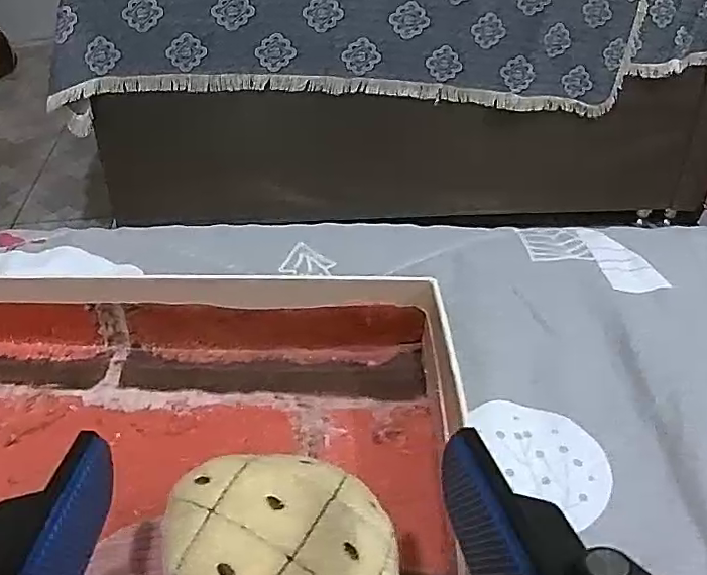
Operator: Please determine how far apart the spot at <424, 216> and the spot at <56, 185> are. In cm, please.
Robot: 112.6 centimetres
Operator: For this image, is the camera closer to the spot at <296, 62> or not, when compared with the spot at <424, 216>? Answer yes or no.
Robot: yes
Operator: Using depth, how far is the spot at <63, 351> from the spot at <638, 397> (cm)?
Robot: 22.7 centimetres
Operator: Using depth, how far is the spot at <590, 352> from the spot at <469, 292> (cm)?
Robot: 5.9 centimetres
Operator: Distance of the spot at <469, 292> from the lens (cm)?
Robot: 26.7 centimetres
